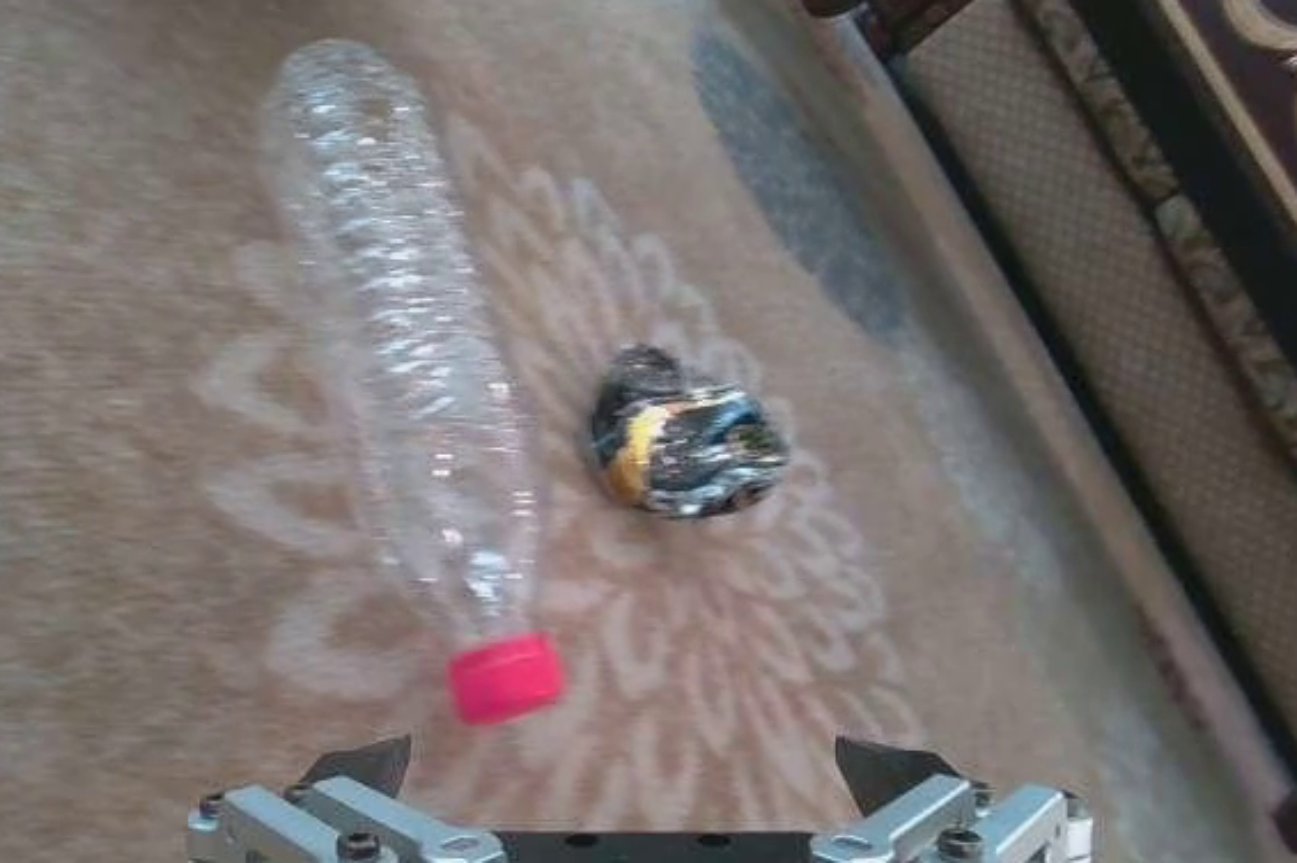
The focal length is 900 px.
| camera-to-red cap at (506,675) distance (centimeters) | 24.4 |
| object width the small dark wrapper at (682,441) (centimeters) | 8.7 |
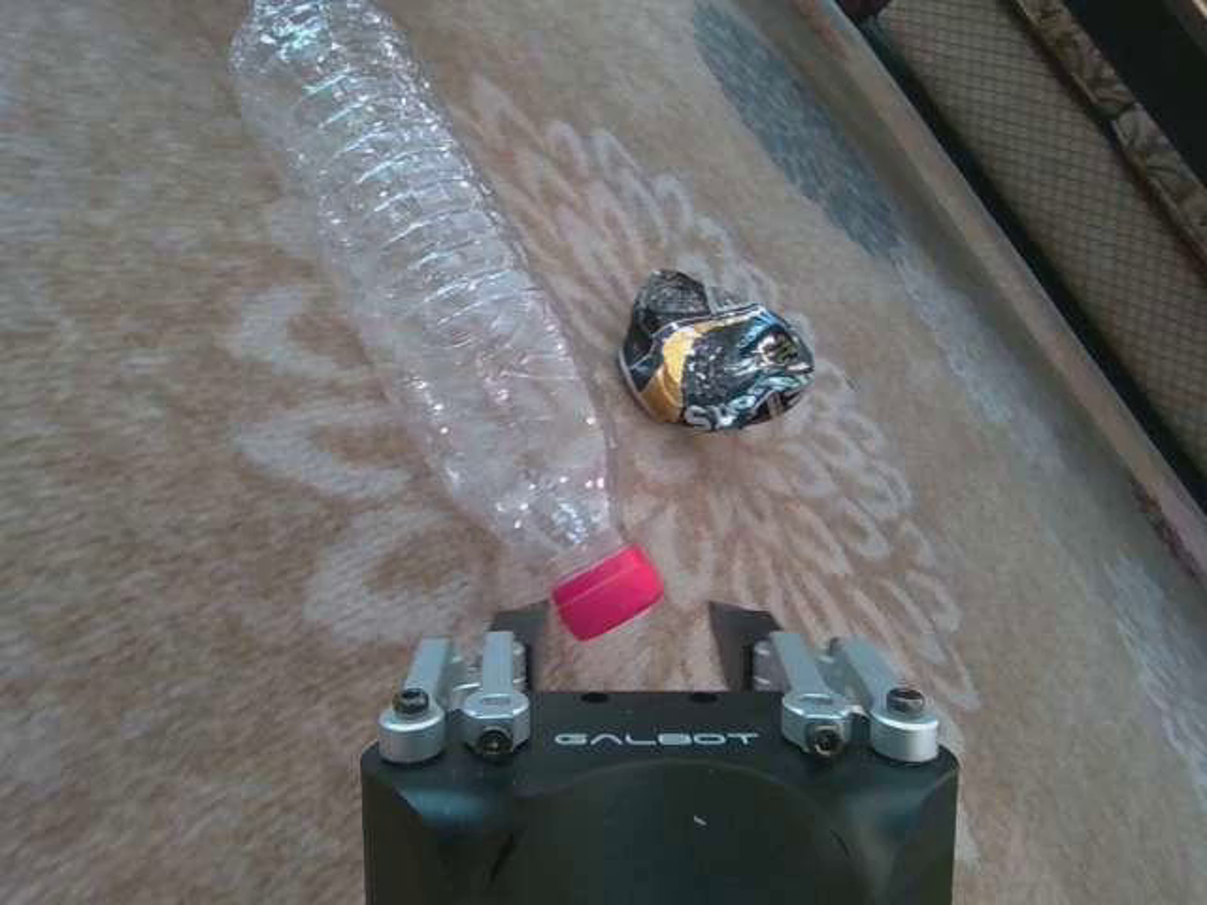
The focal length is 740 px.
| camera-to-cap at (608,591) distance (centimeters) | 20.2 |
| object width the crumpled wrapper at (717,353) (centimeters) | 8.6 |
